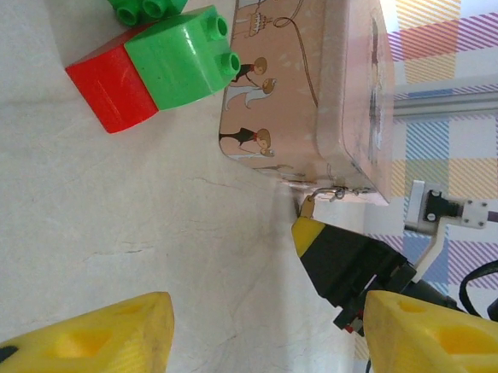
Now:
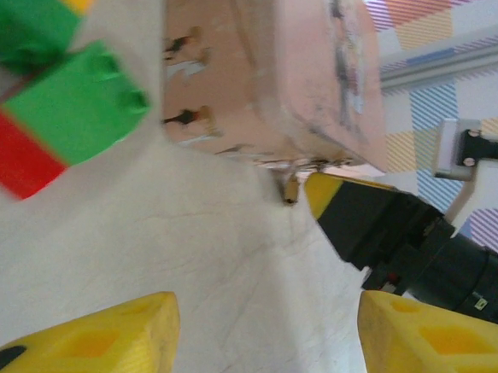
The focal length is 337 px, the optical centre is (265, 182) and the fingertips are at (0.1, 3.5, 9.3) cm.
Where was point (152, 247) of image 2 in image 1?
[194, 206]
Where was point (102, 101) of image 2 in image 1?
[208, 57]
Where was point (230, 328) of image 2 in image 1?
[240, 299]
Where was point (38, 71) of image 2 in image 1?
[149, 24]
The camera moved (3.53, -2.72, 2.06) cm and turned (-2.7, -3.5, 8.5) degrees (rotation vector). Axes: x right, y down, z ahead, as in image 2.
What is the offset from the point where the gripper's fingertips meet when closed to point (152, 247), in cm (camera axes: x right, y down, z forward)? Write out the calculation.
Same point in image 1: (194, 206)
Lens distortion: small
Corrected for the turn = (194, 206) rotated by (2.7, 3.5, -8.5) degrees = (218, 199)
Disparity in x = 218 - 152 = 66 px
Pixels from centre = 218 - 265 = -47 px
Depth = (focal length * move right - pixels from centre * move ahead) / disparity = (337 * 3.53 - (-47) * 2.06) / 66 = (1189.61 - (-96.82)) / 66 = 1286.43 / 66 = 19.5 cm
Right of the camera = (x - centre x) * depth / focal length = (152 - 265) * 19.5 / 337 = -6.5 cm
Down from the camera = (y - centre y) * depth / focal length = (247 - 182) * 19.5 / 337 = 3.8 cm
From the fingertips = (right, down, depth) - fingertips = (-6.5, 3.8, 19.5) - (0.1, 3.5, 9.3) = (-6.6, 0.3, 10.2) cm
Would closing now pinch that exact spot? no
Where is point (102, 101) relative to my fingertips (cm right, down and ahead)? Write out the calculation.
Same point in image 1: (208, 57)
Lens distortion: small
Corrected for the turn = (208, 57) rotated by (2.7, 3.5, -8.5) degrees = (209, 48)
Disparity in x = 209 - 102 = 107 px
Pixels from centre = 209 - 265 = -56 px
Depth = (focal length * move right - pixels from centre * move ahead) / disparity = (337 * 3.53 - (-56) * 2.06) / 107 = (1189.61 - (-115.36)) / 107 = 1304.97 / 107 = 12.2 cm
Right of the camera = (x - centre x) * depth / focal length = (102 - 265) * 12.2 / 337 = -5.9 cm
Down from the camera = (y - centre y) * depth / focal length = (101 - 182) * 12.2 / 337 = -2.9 cm
From the fingertips = (right, down, depth) - fingertips = (-5.9, -2.9, 12.2) - (0.1, 3.5, 9.3) = (-6.0, -6.4, 2.9) cm
Would closing now pinch that exact spot? no
